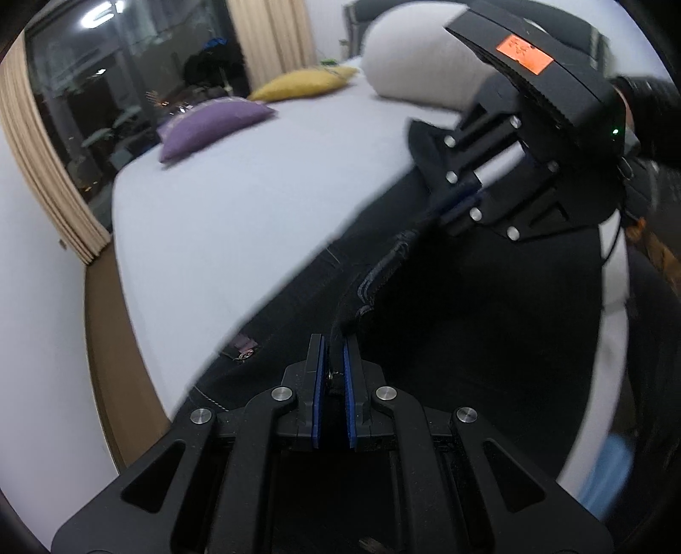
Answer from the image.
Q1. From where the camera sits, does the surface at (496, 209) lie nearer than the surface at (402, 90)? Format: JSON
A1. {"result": true}

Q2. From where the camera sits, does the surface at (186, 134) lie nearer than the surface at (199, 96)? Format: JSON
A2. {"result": true}

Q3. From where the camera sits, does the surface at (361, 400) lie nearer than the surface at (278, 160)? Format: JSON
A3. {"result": true}

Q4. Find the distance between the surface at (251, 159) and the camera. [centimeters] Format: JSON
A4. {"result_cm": 54.0}

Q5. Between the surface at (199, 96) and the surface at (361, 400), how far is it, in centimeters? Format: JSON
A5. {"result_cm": 316.1}

